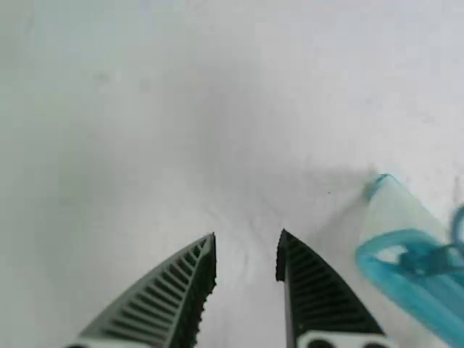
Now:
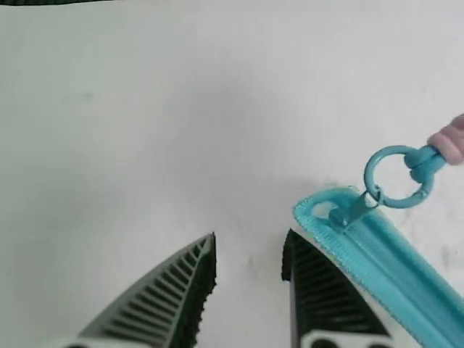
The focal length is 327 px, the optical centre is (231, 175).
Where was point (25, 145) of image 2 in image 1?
[47, 119]
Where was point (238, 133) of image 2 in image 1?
[272, 110]
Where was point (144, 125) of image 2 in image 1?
[171, 100]
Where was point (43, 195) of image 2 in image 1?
[67, 172]
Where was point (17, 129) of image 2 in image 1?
[39, 102]
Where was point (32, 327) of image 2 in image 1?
[59, 305]
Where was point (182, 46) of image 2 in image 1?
[211, 13]
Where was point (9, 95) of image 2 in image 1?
[28, 66]
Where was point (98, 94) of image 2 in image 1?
[121, 66]
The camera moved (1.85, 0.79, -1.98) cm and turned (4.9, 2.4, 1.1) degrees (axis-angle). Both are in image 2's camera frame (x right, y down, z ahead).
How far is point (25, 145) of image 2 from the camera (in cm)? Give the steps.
In image 1: (47, 119)
Lens distortion: small
Corrected for the turn = (47, 119) rotated by (-4.9, -2.4, -1.1) degrees = (30, 150)
Disparity in x = 30 - 25 = 5 px, too small to triangulate
Estimated depth ~ 39.0 cm
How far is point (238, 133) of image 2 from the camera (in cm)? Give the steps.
In image 1: (272, 110)
Lens distortion: small
Corrected for the turn = (272, 110) rotated by (-4.9, -2.4, -1.1) degrees = (257, 138)
Disparity in x = 257 - 238 = 19 px
Pixels from centre = 257 - 231 = 26 px
Depth = (focal length * move right - pixels from centre * move ahead) / disparity = (327 * 1.85 - 26 * (-1.98)) / 19 = (604.95 - (-51.48)) / 19 = 656.43 / 19 = 34.5 cm
